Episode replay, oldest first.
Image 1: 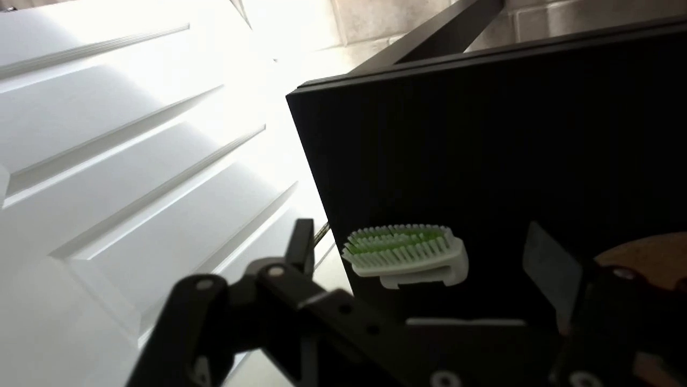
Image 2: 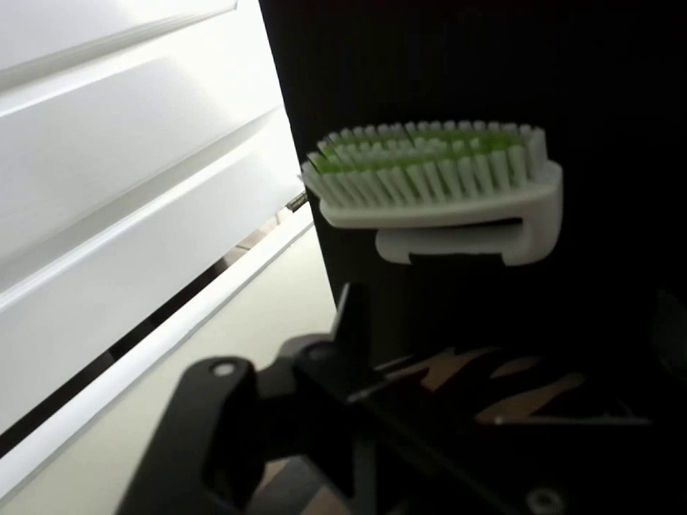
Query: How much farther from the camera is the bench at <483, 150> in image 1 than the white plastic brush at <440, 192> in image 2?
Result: 3 inches
